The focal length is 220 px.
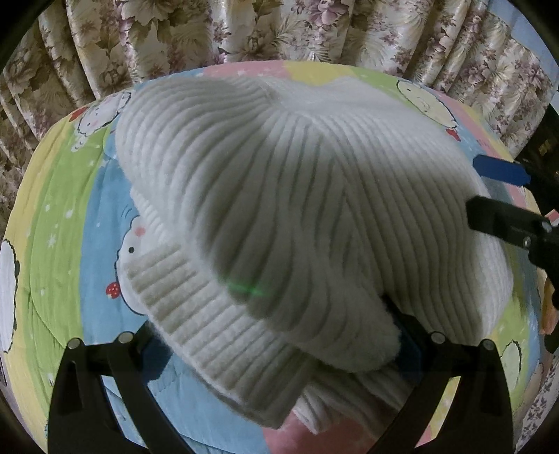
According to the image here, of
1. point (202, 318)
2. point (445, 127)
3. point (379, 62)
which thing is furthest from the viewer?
point (379, 62)

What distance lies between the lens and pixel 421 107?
24.9 centimetres

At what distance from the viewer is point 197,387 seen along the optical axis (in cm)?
8.9

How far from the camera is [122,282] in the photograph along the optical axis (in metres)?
0.109

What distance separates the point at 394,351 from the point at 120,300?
6.02 inches

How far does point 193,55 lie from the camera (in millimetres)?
381

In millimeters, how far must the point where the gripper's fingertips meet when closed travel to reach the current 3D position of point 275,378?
73

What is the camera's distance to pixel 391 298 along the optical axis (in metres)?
0.086

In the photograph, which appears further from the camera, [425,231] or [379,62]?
[379,62]

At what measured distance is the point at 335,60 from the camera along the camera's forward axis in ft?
1.259

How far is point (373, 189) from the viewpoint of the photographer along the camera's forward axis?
76 mm

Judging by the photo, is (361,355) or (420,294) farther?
(420,294)

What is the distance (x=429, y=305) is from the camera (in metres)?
0.086

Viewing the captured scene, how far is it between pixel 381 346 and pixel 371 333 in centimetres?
1.0

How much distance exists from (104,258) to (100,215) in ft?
0.125

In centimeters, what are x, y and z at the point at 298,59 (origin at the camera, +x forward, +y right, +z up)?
(40.9, 4.6, 42.5)

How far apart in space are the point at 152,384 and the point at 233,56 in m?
0.563

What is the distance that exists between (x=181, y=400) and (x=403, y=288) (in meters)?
0.133

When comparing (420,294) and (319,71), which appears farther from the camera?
(319,71)

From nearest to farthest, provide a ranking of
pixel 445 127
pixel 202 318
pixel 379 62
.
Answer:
1. pixel 202 318
2. pixel 445 127
3. pixel 379 62

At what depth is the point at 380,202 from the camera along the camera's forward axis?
7.6cm

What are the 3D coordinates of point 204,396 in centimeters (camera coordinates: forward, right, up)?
(8.7, -4.2, -9.3)

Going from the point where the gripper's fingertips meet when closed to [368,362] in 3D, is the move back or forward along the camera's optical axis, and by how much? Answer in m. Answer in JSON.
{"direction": "back", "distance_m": 0.064}

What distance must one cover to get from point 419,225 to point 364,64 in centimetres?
62.2

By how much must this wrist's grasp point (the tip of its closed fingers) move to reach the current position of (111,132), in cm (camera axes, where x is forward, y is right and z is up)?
(3.6, -18.9, 14.4)

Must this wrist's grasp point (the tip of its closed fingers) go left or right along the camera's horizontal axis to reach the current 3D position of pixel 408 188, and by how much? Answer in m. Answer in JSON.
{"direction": "right", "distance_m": 0.053}

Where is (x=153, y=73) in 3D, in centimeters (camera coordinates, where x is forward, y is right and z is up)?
(31.4, -27.7, 34.2)
